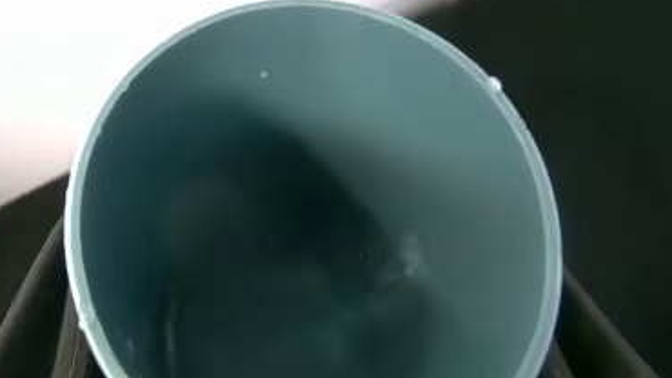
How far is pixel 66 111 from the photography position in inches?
13.68

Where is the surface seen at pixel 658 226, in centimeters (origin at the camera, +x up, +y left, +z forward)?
(-1.6, -13.0, 26.6)

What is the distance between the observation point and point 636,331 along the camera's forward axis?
0.256 m

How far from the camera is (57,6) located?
276 mm

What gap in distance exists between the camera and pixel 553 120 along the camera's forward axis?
11.56 inches

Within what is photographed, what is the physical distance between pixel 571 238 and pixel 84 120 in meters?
0.283

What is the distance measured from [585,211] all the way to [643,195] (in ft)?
0.073

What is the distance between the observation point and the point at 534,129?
0.296m

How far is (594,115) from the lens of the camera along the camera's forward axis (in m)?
0.288

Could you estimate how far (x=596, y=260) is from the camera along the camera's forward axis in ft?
0.885

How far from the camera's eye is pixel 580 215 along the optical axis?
10.93 inches

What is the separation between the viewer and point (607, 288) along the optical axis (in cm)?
26.5

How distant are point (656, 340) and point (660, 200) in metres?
0.058

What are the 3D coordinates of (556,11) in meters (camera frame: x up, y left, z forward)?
(0.083, -0.102, 0.309)

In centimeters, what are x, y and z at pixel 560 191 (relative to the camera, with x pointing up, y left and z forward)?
(-0.2, -9.8, 28.4)
